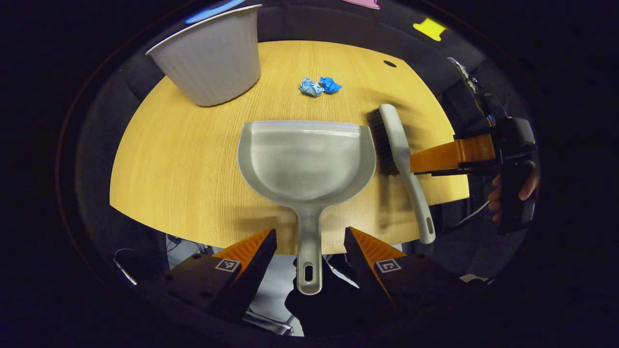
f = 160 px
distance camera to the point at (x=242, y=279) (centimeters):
6.2
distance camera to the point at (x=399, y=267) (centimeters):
6.2
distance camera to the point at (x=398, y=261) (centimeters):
6.8
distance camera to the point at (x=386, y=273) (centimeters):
5.9
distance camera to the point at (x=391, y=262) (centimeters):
6.9
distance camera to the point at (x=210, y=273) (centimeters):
5.3
